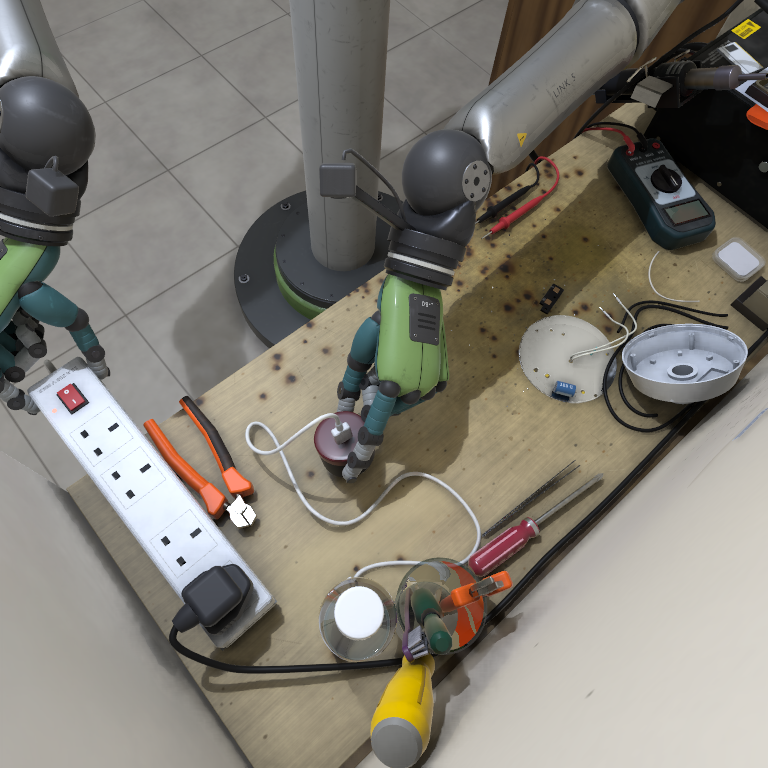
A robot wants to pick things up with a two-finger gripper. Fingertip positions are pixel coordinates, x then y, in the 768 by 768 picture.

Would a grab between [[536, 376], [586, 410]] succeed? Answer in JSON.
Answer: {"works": true}

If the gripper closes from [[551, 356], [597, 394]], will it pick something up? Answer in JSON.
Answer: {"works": false, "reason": "misses"}

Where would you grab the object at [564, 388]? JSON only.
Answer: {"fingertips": [[560, 406], [564, 377]]}

